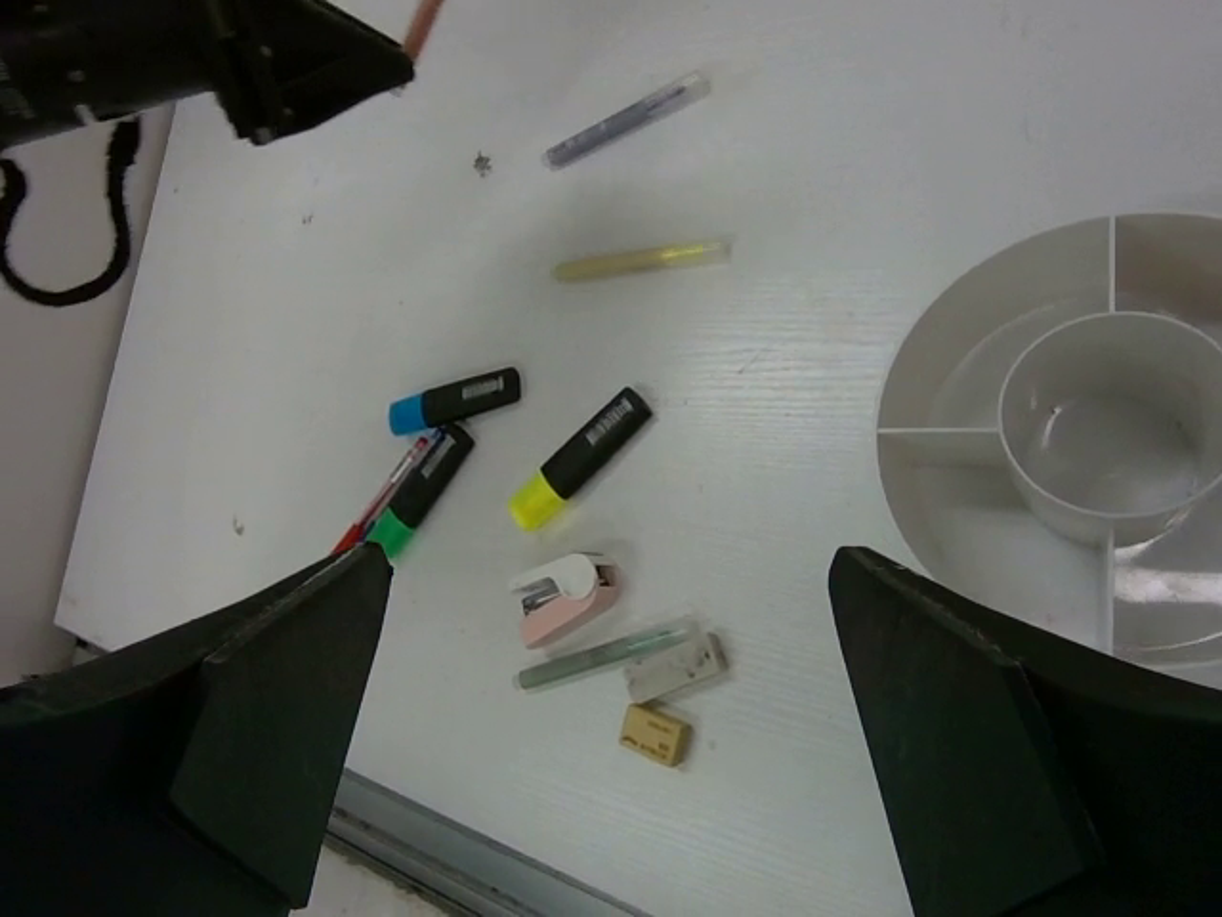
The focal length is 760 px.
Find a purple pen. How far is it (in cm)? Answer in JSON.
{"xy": [629, 119], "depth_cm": 48.1}
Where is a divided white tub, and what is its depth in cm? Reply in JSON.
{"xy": [955, 344], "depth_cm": 28.7}
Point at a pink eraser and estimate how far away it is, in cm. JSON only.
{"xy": [568, 598], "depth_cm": 41.5}
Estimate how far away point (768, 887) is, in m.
0.355
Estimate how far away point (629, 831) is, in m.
0.397
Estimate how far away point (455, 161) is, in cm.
56.4
